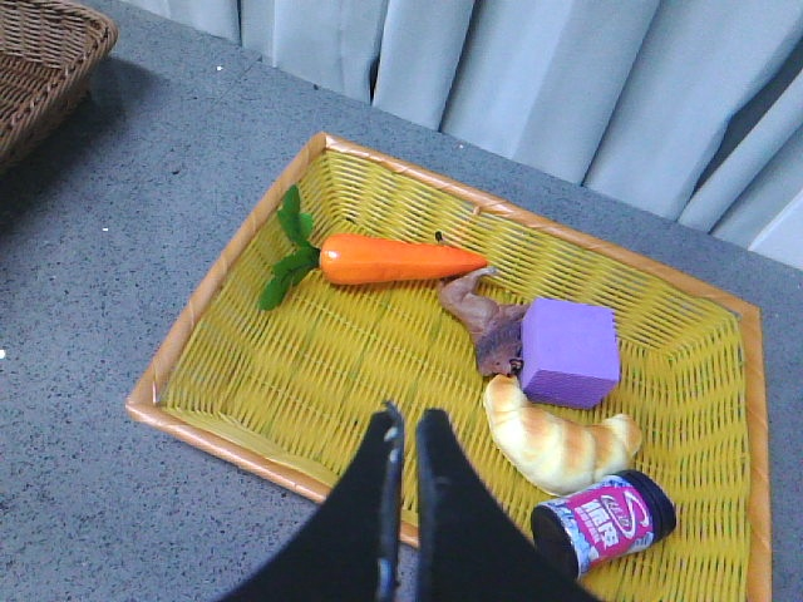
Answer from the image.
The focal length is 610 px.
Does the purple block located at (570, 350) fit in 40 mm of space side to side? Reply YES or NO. NO.
